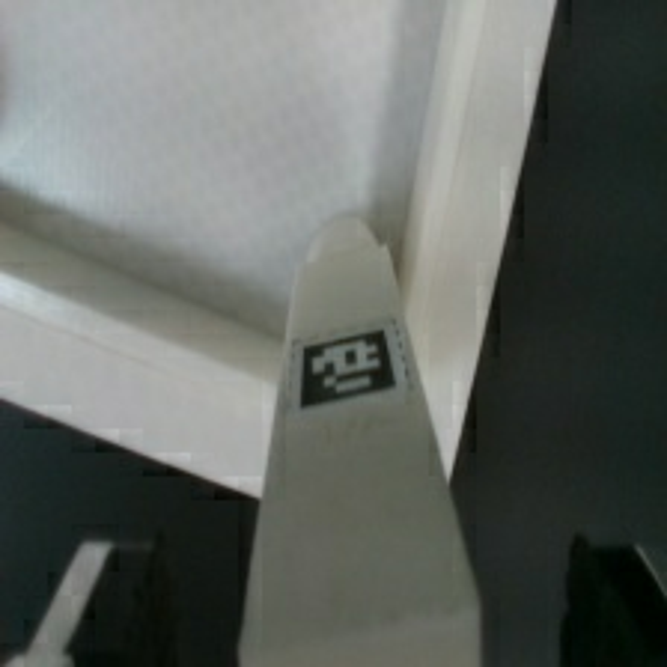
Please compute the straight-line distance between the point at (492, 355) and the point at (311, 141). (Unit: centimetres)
9

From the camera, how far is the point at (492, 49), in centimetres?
15

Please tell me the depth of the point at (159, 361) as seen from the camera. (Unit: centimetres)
17

